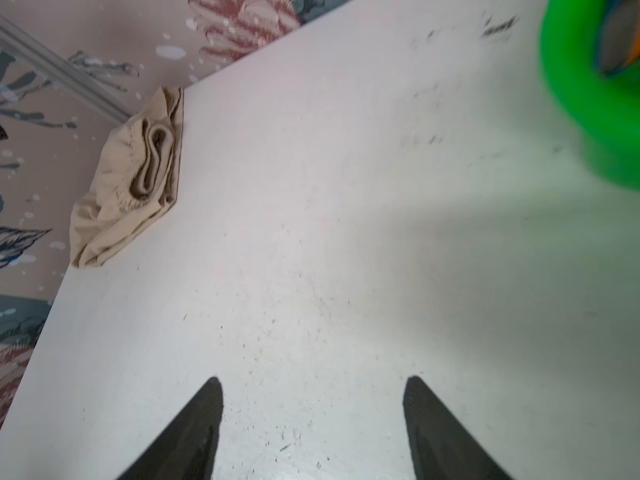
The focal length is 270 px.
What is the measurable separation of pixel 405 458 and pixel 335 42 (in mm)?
422

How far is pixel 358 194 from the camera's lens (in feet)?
0.865

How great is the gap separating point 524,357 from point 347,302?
0.401 feet

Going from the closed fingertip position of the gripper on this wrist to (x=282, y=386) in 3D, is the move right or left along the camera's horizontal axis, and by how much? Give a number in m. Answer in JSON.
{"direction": "left", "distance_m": 0.031}

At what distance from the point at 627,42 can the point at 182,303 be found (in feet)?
1.389

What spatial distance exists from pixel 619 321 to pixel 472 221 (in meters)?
0.092

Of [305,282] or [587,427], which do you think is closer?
[587,427]

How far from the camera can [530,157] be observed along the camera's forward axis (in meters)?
0.201

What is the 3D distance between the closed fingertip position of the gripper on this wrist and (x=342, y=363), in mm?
134

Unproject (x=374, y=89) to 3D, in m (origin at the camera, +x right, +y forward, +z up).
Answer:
(0.060, 0.297, 0.156)

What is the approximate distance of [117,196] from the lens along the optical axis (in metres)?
0.437

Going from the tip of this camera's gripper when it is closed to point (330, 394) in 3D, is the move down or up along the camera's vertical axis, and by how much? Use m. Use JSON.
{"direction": "down", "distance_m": 0.066}

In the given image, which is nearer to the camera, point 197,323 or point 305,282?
point 305,282

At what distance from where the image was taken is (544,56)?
12.5 cm

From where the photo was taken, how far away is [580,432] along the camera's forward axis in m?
0.148

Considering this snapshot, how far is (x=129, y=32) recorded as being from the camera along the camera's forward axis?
50.9 centimetres

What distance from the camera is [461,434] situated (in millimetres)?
70

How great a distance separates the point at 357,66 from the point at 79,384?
572 mm

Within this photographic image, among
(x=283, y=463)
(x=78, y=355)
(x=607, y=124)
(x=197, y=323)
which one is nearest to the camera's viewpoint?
(x=607, y=124)

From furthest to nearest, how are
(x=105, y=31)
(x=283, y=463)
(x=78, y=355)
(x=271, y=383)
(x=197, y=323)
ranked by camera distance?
(x=105, y=31)
(x=78, y=355)
(x=197, y=323)
(x=271, y=383)
(x=283, y=463)

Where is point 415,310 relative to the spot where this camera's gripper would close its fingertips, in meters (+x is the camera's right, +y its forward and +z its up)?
(0.075, 0.112, 0.000)

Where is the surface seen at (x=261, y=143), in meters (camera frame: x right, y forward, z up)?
(-0.081, 0.367, 0.125)

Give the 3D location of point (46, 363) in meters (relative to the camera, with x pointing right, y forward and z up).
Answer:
(-0.489, 0.472, -0.205)

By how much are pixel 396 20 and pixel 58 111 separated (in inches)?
29.45

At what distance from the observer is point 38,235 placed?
0.569 metres

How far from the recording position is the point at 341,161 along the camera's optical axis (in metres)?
0.287

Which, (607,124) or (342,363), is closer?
(607,124)
